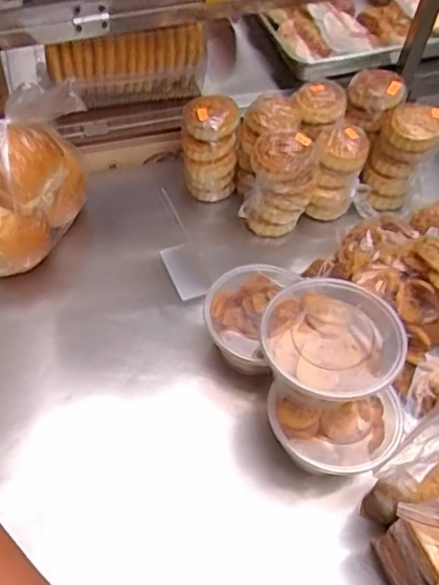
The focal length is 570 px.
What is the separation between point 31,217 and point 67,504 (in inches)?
15.24

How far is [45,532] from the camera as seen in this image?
659mm

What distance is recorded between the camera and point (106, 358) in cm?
75.7

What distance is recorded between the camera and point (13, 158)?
716 mm

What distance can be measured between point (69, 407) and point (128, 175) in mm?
439

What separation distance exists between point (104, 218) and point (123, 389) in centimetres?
33.3

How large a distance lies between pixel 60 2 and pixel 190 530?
28.67 inches

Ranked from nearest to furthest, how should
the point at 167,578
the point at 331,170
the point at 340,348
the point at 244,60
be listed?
the point at 340,348, the point at 167,578, the point at 331,170, the point at 244,60

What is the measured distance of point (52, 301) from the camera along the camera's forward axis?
832 millimetres

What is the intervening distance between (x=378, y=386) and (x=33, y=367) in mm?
437

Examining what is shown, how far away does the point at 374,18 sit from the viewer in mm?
1120

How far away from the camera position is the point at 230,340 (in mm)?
709

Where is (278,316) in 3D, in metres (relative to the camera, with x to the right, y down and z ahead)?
(0.057, 0.031, 0.627)

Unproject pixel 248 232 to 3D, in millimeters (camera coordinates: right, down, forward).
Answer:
(35, -86, 919)

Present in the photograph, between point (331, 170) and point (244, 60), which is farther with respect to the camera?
point (244, 60)

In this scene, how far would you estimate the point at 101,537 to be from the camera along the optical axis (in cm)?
69.2

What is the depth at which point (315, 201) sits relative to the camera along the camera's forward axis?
906mm

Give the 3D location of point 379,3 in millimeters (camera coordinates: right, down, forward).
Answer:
(260, -486, 1107)

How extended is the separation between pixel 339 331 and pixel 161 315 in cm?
27.1

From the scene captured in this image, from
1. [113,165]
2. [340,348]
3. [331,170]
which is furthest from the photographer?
[113,165]

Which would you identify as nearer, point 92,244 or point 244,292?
point 244,292

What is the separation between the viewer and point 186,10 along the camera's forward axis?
0.867 meters

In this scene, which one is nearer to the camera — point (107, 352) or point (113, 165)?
point (107, 352)
